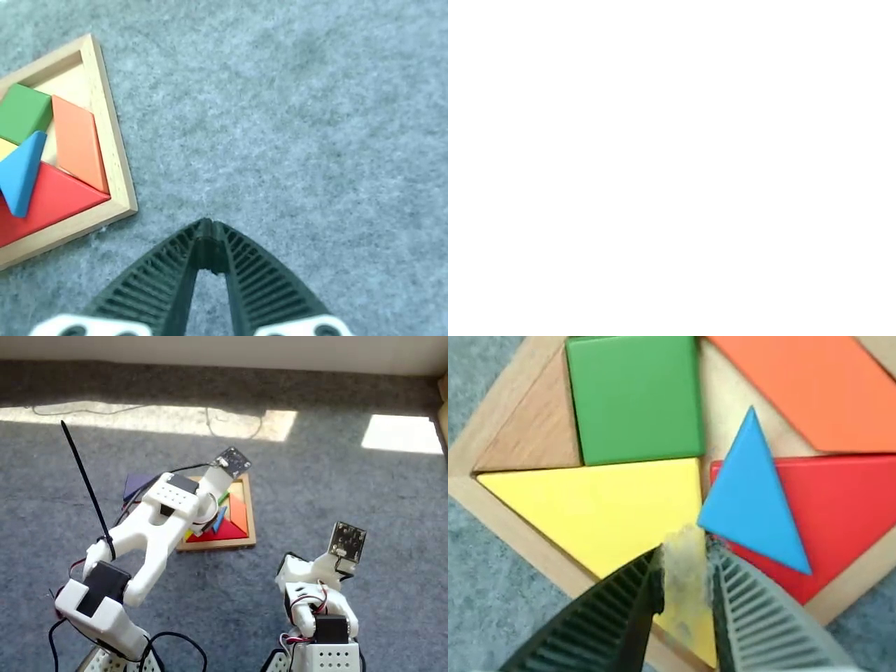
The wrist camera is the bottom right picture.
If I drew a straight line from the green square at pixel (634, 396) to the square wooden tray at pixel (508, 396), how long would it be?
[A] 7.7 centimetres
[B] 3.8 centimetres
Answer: B
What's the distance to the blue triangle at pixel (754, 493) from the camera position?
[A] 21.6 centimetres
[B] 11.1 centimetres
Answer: B
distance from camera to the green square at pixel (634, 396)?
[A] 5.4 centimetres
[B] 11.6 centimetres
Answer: B
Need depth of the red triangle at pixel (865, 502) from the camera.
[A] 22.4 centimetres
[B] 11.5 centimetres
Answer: B
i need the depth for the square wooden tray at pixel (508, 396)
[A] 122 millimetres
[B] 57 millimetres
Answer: A
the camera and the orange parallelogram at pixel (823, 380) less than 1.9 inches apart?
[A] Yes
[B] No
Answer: B
